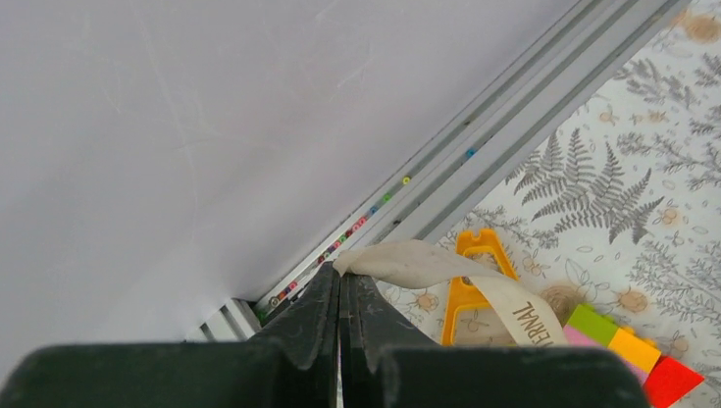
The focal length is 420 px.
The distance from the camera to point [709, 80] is 39.0 cm.
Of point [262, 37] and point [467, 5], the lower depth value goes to point [262, 37].
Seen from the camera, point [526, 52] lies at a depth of 46.9 cm.
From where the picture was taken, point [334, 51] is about 29.2 cm away.
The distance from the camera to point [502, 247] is 37.8 cm.
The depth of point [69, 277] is 27.9 cm.
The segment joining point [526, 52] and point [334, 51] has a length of 27.4 cm.
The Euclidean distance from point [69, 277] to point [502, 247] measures 34.0 cm.
